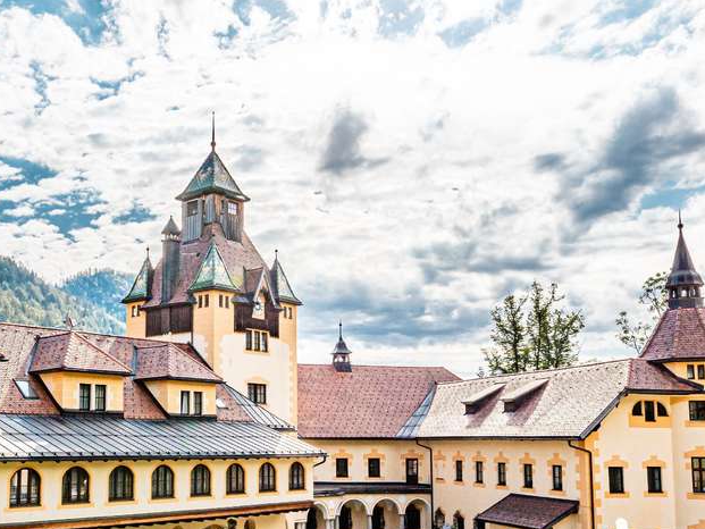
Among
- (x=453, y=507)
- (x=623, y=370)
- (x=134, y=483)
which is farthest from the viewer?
(x=453, y=507)

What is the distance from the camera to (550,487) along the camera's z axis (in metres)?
30.0

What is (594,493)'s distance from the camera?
28.1 meters

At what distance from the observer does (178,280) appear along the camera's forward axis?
3509 centimetres

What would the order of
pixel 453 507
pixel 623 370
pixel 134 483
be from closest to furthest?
pixel 134 483, pixel 623 370, pixel 453 507

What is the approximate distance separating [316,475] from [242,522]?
12931 mm

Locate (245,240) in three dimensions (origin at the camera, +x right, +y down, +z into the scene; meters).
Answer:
(-6.08, -1.27, 38.67)

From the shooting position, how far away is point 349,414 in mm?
39281

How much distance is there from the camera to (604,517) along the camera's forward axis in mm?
28015

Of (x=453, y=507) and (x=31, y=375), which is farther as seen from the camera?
(x=453, y=507)

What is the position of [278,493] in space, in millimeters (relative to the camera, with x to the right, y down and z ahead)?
(-2868, 8363, 25935)

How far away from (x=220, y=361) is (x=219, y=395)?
4967mm

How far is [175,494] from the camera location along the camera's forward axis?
22.8m

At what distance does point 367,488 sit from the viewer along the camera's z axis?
1447 inches

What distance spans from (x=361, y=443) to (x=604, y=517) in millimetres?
13360

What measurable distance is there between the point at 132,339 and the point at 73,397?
5180 millimetres

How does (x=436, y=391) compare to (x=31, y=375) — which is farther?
(x=436, y=391)

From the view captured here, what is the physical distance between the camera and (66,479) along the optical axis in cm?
2000

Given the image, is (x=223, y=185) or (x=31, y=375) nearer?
(x=31, y=375)

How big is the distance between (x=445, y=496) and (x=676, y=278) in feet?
47.7

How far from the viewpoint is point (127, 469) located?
2158 cm

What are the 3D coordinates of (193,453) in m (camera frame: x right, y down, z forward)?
(-5.36, 6.24, 23.04)

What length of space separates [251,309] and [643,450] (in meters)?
17.9
